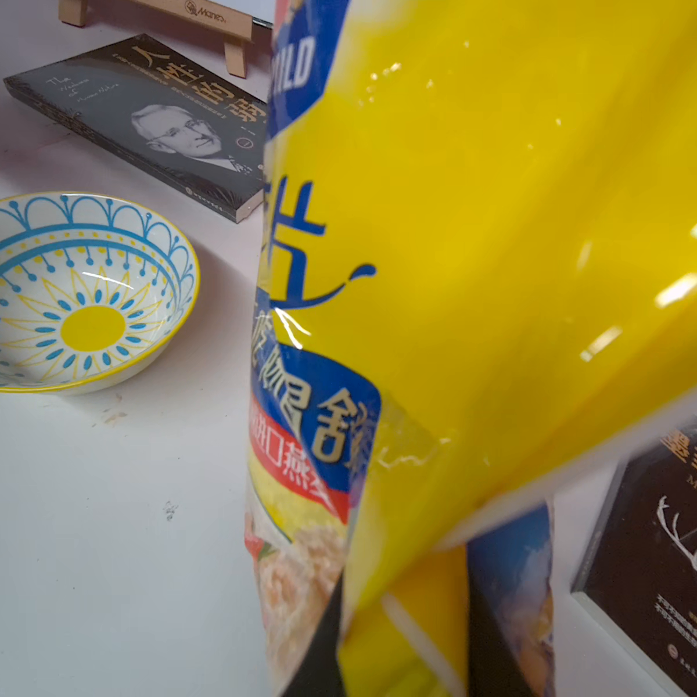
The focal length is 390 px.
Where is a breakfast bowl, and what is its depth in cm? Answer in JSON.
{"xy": [43, 296], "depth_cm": 22.6}
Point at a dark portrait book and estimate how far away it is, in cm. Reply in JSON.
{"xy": [132, 95], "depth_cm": 34.7}
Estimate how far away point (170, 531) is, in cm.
20.1
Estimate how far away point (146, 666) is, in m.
0.17
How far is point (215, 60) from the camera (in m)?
0.44
